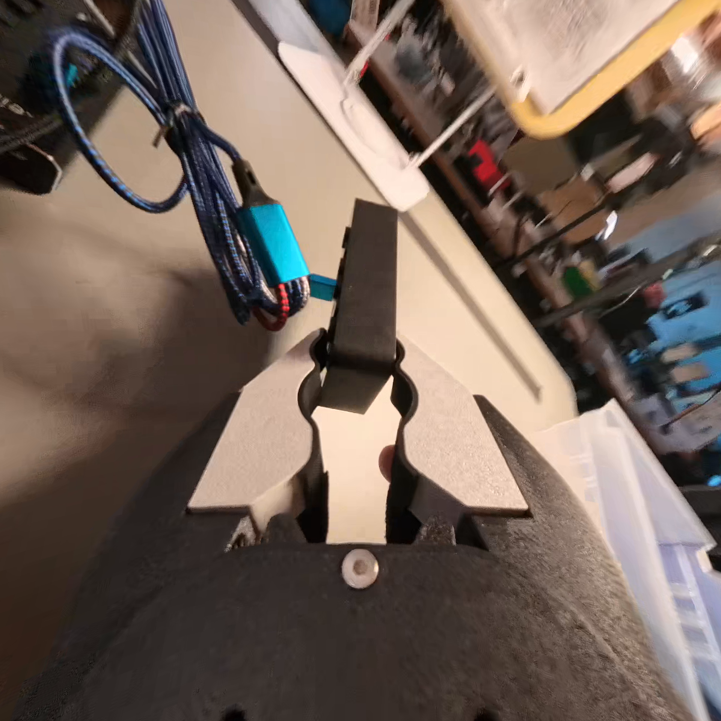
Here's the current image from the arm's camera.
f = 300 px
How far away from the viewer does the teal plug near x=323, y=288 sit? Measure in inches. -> 6.3 inches
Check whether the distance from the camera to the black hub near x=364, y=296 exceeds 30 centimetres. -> No
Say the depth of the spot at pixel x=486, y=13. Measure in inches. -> 13.2 inches
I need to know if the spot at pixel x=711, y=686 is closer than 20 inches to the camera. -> Yes
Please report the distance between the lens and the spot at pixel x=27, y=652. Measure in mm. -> 87 millimetres
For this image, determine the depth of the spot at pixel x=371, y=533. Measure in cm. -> 17.7 centimetres
